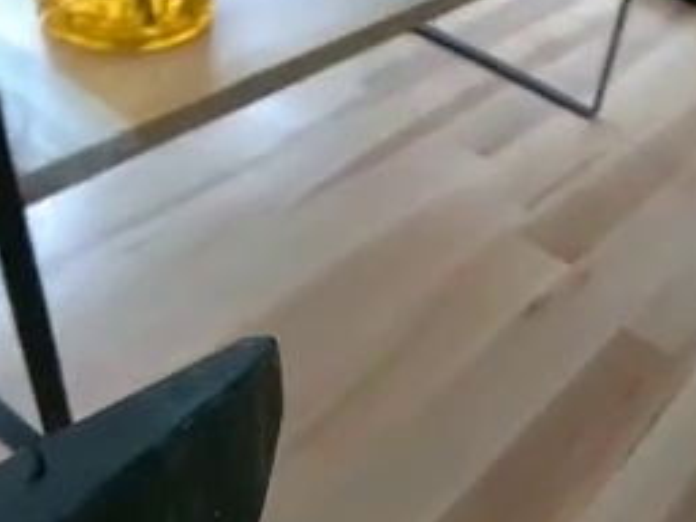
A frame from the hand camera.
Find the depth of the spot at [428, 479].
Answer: It's about 37.3 cm away.
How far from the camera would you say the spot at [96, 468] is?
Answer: The spot at [96, 468] sits about 7.6 cm away.
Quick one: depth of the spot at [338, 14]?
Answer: It's roughly 36.7 cm from the lens.
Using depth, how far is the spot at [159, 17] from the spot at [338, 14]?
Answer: roughly 7.7 cm
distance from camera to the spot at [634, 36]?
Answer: Its depth is about 69.0 cm.
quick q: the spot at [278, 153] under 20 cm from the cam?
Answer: No.
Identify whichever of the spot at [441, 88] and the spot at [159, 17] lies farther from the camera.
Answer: The spot at [441, 88] is the farther one.
